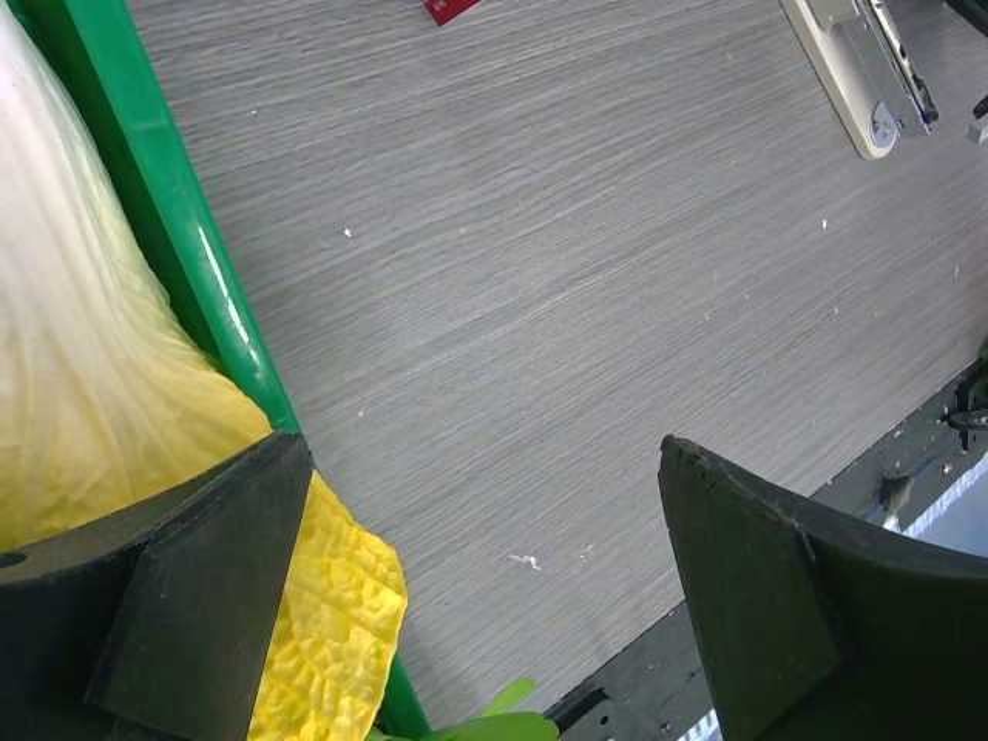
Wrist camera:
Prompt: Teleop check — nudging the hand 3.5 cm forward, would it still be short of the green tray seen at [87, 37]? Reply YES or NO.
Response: YES.

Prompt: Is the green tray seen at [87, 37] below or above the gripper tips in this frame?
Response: Above.

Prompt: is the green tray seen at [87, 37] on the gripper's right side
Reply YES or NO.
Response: NO.

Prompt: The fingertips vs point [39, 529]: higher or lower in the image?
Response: Higher.

